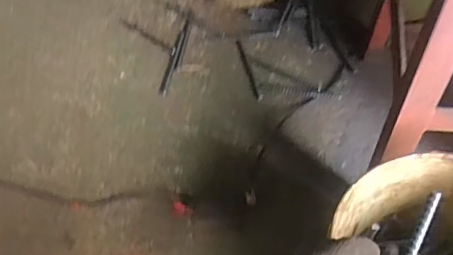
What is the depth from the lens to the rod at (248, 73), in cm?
126.5
